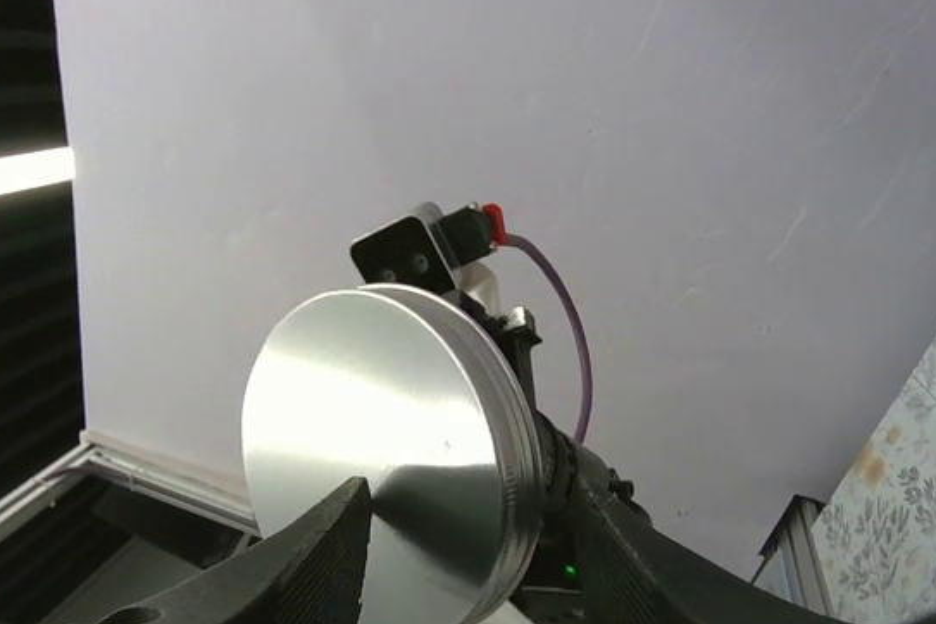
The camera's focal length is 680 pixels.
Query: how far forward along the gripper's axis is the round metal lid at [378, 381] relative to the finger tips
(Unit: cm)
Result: about 1.5cm
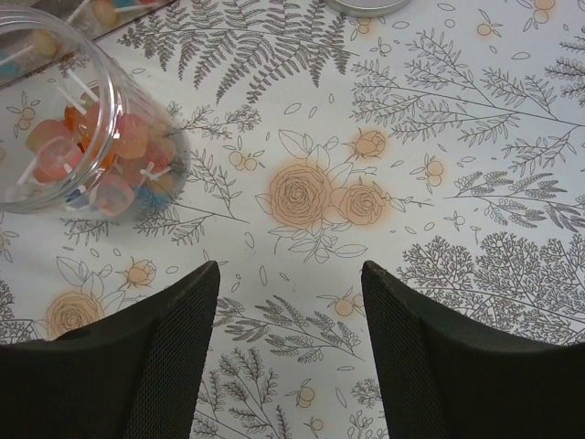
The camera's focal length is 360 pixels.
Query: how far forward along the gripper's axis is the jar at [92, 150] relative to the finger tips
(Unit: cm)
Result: about 3.3cm
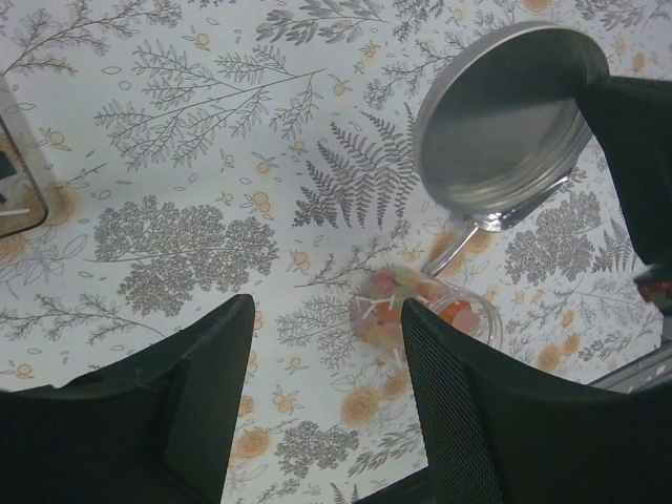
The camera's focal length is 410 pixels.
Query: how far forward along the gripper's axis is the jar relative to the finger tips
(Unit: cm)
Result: about 11.2cm
